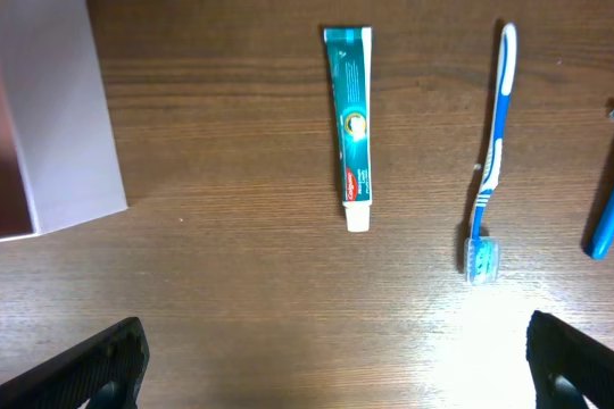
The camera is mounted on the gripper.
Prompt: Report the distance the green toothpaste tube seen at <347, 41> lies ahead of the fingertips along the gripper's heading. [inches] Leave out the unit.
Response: 8.5

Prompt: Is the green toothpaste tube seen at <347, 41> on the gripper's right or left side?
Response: right

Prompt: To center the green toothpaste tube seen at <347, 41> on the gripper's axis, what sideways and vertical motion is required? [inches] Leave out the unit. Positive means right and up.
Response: (0.6, 2.6)

